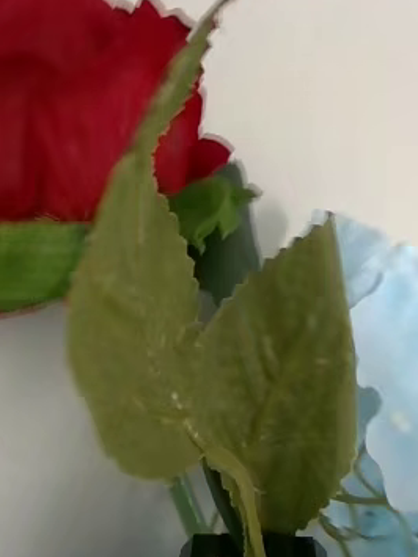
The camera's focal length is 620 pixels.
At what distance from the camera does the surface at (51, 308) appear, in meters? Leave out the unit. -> 0.199
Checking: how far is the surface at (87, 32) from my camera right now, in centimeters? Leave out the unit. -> 14.8
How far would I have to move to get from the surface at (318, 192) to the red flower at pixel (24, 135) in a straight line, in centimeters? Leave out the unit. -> 12.1
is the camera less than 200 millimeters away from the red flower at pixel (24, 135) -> Yep
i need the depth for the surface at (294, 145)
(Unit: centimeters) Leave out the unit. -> 22.5
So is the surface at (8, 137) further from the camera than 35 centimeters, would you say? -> Nope
